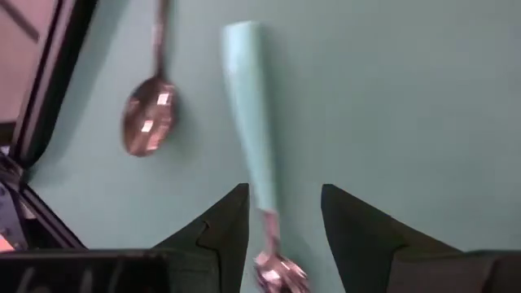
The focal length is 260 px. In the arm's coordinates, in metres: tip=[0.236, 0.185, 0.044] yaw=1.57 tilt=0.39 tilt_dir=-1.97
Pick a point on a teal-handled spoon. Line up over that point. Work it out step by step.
Teal-handled spoon: at (251, 131)
Spot straight below the gripper: (318, 156)
Gap right in the picture: about -0.043 m
Gap up in the picture: about 0.017 m
Picture right, in the arm's axes = (cos(yaw), sin(yaw)) = (cos(1.57), sin(1.57)) = (0.001, 1.000)
Picture up, in the arm's axes = (-sin(yaw), cos(yaw)) = (-1.000, 0.001)
Move = gap right * picture right + gap up * picture up = -0.043 * (0.001, 1.000) + 0.017 * (-1.000, 0.001) = (-0.017, -0.043) m
New position = tip + move = (0.236, 0.185) + (-0.017, -0.043) = (0.219, 0.142) m
Length of the move = sqrt((-0.017)^2 + (-0.043)^2) = 0.046 m
Lined up before the move (within 0.02 m)? 0.046 >= 0.02, so no
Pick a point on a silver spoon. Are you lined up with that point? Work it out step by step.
Silver spoon: at (147, 122)
Spot straight below the gripper: (318, 156)
Gap right in the picture: about -0.127 m
Gap up in the picture: about 0.021 m
Picture right, in the arm's axes = (cos(yaw), sin(yaw)) = (cos(1.57), sin(1.57)) = (0.001, 1.000)
Picture up, in the arm's axes = (-sin(yaw), cos(yaw)) = (-1.000, 0.001)
Move = gap right * picture right + gap up * picture up = -0.127 * (0.001, 1.000) + 0.021 * (-1.000, 0.001) = (-0.021, -0.127) m
New position = tip + move = (0.236, 0.185) + (-0.021, -0.127) = (0.215, 0.058) m
Length of the move = sqrt((-0.021)^2 + (-0.127)^2) = 0.129 m
Lined up (within 0.02 m)? 0.129 >= 0.02, so no
